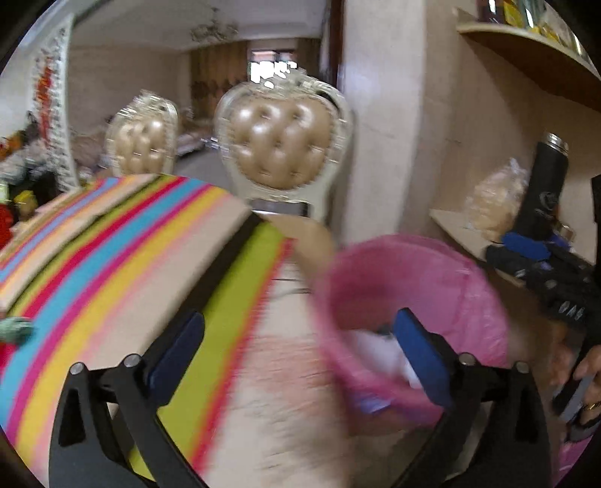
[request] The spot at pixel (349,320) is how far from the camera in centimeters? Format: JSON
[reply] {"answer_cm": 31.4}
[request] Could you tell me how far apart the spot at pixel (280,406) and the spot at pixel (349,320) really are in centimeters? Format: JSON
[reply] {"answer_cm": 19.0}
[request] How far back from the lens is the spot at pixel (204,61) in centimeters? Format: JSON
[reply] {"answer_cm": 367.7}
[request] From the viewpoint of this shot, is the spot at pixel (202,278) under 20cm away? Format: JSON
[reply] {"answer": false}
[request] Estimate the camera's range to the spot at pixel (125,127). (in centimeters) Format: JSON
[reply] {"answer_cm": 89.3}
